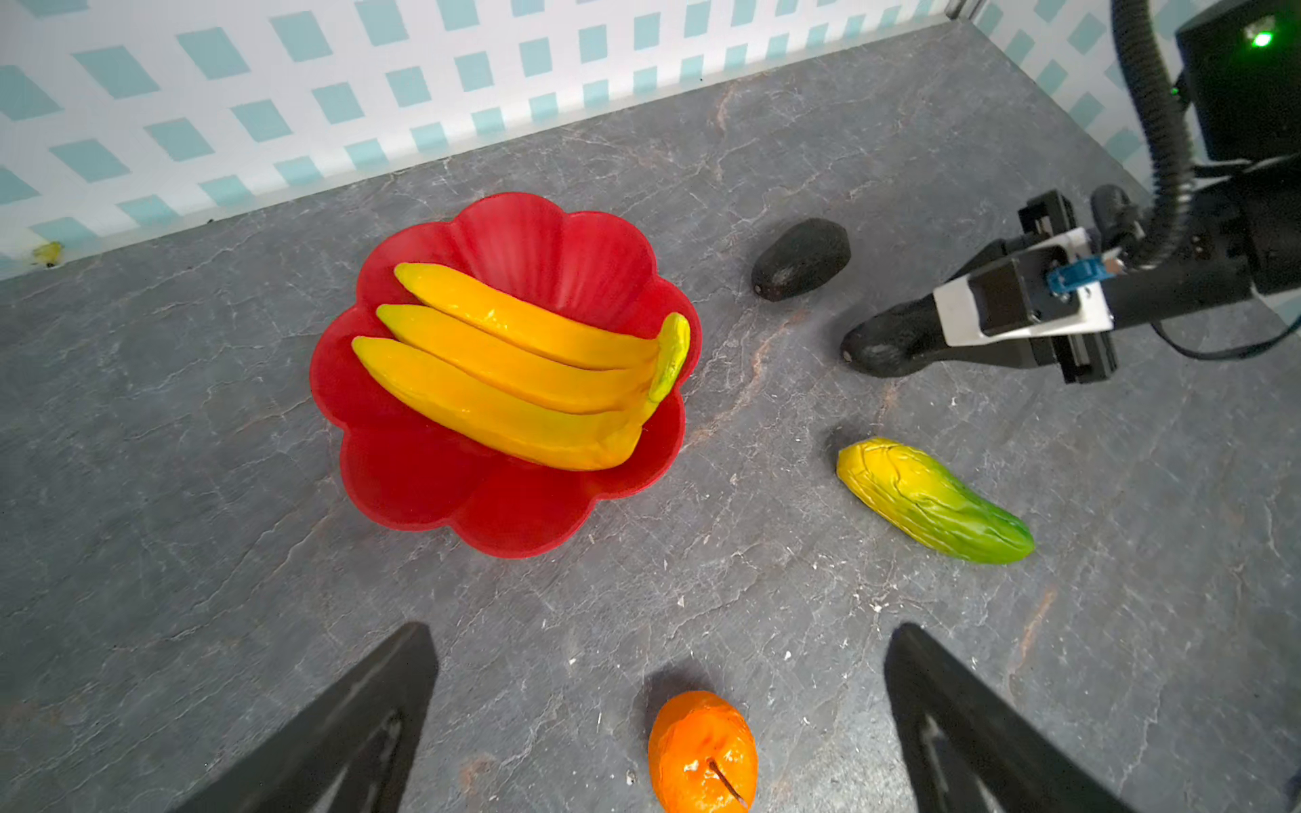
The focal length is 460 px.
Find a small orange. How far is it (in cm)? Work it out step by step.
Pixel: (702, 740)
Edge pixels: (649, 752), (756, 752)
Size in the image = 756 - 649 = 107 px
Real size ≈ 5.8 cm
Depth = focal length × real size / size in the image = 460 × 5.8 / 107 = 24.9 cm
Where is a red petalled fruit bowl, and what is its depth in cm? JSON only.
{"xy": [576, 263], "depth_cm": 37.3}
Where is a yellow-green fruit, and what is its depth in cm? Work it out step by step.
Pixel: (892, 475)
Edge pixels: (912, 536), (953, 477)
Size in the image = √((953 - 912)² + (536 - 477)²) = 72 px
Real size ≈ 4.7 cm
Depth = focal length × real size / size in the image = 460 × 4.7 / 72 = 30.0 cm
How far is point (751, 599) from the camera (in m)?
0.310
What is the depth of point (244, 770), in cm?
6.4
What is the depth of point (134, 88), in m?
0.334
